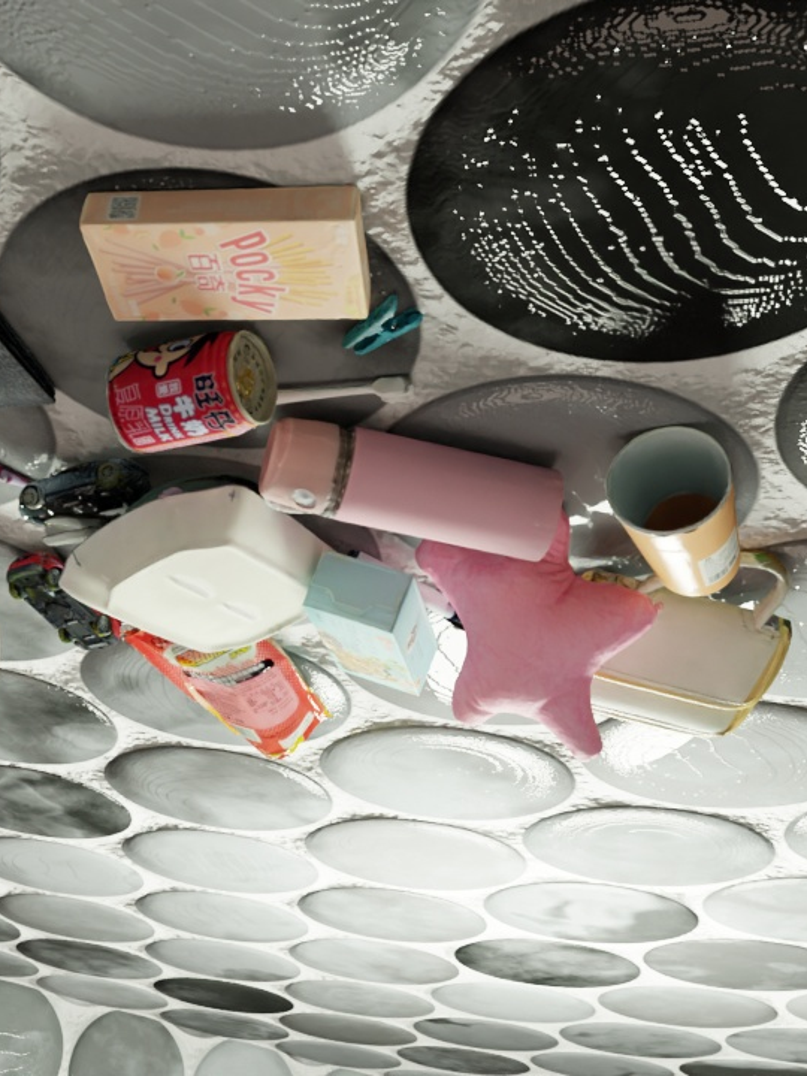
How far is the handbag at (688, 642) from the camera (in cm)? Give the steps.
Edge pixels: (583, 576), (787, 577)
Real size ≈ 15.5 cm
Apparent size = √((787 - 583)² + (577 - 576)²) = 204 px
Focal length ≈ 1370 px
Depth = focal length × real size / apparent size = 1370 × 15.5 / 204 = 104.1 cm
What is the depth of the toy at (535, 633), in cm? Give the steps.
Edge pixels: (561, 506), (562, 743)
Real size ≈ 17.5 cm
Apparent size = √((562 - 561)² + (743 - 506)²) = 237 px
Depth = focal length × real size / apparent size = 1370 × 17.5 / 237 = 101.2 cm
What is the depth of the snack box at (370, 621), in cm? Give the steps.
Edge pixels: (304, 600), (437, 644)
Real size ≈ 11.1 cm
Apparent size = √((437 - 304)² + (644 - 600)²) = 140 px
Depth = focal length × real size / apparent size = 1370 × 11.1 / 140 = 108.6 cm
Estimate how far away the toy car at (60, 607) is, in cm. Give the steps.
Edge pixels: (16, 558), (110, 642)
Real size ≈ 10.8 cm
Apparent size = √((110 - 16)² + (642 - 558)²) = 126 px
Depth = focal length × real size / apparent size = 1370 × 10.8 / 126 = 117.4 cm
